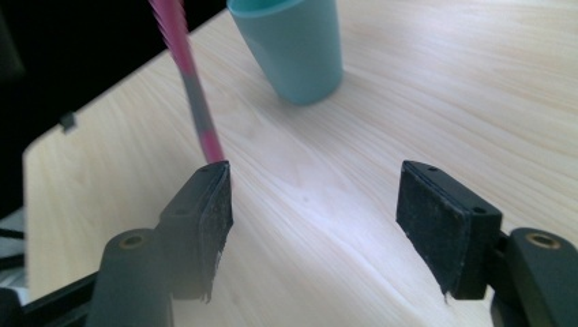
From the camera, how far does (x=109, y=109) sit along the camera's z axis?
415mm

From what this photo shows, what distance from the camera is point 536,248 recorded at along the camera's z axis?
0.062 metres

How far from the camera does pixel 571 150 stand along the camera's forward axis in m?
0.186

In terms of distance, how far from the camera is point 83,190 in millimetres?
325

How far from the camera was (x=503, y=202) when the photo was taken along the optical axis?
0.181 m

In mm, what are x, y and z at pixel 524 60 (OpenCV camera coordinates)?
(191, -84, 237)

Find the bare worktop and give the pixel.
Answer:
(423, 89)

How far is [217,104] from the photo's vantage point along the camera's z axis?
337mm

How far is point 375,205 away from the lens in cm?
20.7

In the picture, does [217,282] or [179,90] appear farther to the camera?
[179,90]

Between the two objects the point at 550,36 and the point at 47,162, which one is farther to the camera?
the point at 47,162

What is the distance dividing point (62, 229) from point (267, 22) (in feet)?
0.936

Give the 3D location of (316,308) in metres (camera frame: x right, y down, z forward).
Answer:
(0.018, 0.088, 0.180)

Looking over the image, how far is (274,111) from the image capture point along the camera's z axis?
29.9 cm

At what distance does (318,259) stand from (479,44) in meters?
0.238

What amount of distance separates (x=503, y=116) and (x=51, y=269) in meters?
0.401

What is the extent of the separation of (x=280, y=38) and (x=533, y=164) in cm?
19.4

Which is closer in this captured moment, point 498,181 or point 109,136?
point 498,181
